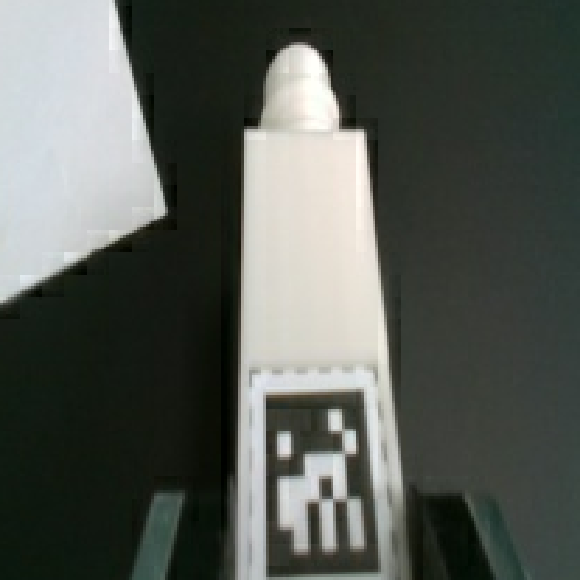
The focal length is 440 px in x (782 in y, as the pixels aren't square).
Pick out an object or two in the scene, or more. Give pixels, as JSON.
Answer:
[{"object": "white square leg", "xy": [306, 264]}]

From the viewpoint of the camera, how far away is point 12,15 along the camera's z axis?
0.166 m

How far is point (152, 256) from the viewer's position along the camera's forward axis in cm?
13.3

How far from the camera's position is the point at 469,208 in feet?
0.483

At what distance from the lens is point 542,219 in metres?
0.147

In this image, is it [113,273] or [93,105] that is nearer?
[113,273]

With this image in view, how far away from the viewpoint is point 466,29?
0.180 metres

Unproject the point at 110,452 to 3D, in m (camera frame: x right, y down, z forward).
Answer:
(-0.045, 0.023, 0.112)

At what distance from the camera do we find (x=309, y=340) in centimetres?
8.7

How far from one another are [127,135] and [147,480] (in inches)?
2.77

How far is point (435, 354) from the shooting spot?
0.127 m

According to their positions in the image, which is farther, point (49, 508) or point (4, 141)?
point (4, 141)

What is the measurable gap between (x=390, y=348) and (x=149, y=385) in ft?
0.220

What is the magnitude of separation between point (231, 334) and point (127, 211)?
0.042m

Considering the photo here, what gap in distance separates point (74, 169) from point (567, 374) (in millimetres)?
154

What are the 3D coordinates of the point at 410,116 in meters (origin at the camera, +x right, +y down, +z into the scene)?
(0.044, -0.035, 0.160)

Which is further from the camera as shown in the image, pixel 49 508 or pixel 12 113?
pixel 12 113

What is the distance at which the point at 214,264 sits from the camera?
0.437 ft
